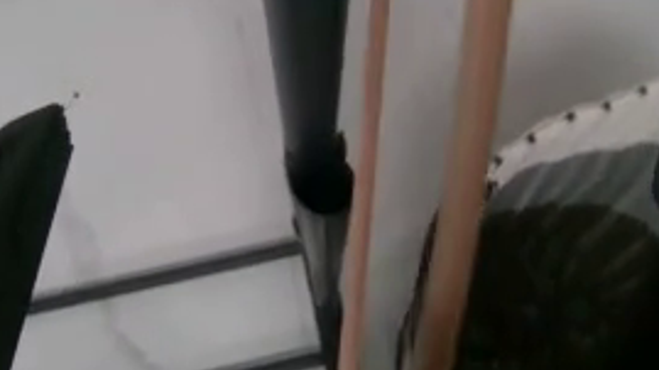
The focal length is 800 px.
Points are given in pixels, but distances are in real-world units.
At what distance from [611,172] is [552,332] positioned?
279 millimetres

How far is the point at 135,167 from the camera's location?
106.8cm

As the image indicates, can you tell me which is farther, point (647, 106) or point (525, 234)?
point (525, 234)

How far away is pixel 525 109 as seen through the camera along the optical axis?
110.1 centimetres

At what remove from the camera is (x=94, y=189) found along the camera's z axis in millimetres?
1062

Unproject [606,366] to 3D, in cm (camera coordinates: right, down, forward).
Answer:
(34.1, 22.4, 100.0)

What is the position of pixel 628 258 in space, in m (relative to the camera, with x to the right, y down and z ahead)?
(0.348, 0.085, 0.941)

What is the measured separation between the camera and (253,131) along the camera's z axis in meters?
1.080

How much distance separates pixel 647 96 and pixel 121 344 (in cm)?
70.4

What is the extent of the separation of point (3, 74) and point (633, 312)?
0.884 meters

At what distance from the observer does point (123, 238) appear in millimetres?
1050

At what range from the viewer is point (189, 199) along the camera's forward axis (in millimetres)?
1061

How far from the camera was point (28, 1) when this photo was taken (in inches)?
43.63

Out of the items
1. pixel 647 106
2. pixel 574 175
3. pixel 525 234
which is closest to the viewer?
pixel 647 106

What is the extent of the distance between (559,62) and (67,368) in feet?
2.558

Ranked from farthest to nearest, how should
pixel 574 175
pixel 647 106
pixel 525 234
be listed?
pixel 525 234, pixel 574 175, pixel 647 106

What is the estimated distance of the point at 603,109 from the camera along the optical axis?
0.635 metres

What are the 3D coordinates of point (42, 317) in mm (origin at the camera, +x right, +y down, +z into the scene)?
(-371, 171, 1020)

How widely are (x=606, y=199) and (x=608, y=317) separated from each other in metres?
0.176

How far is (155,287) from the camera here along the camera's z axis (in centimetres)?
103.5

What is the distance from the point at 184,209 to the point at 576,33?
1.965 ft

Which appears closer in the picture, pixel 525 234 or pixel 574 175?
pixel 574 175
